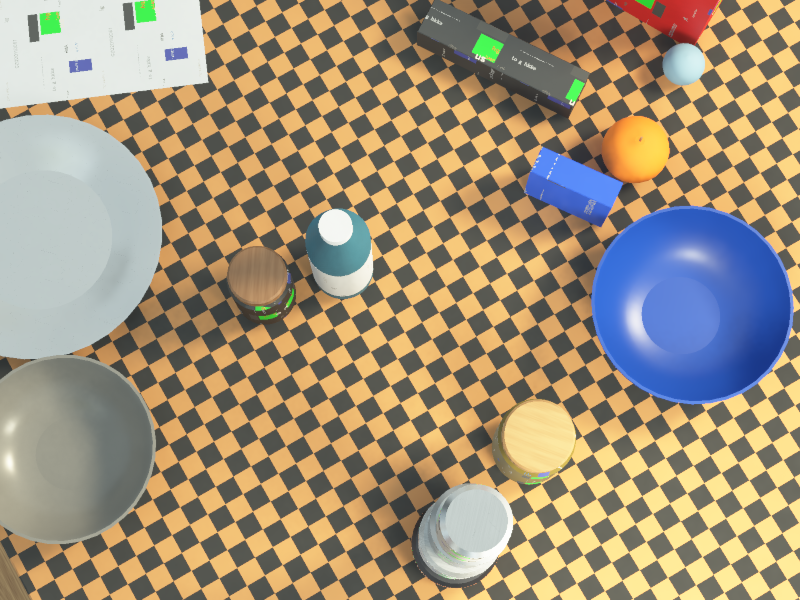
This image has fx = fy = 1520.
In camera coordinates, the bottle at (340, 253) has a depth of 138 centimetres.
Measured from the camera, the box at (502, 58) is 154 centimetres away.
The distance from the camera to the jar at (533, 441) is 139 centimetres.
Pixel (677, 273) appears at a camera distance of 153 centimetres.
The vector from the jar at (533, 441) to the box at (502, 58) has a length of 40 centimetres.
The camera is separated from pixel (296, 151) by 156 centimetres.
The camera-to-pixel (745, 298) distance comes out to 152 centimetres.
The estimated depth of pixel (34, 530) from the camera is 145 centimetres.
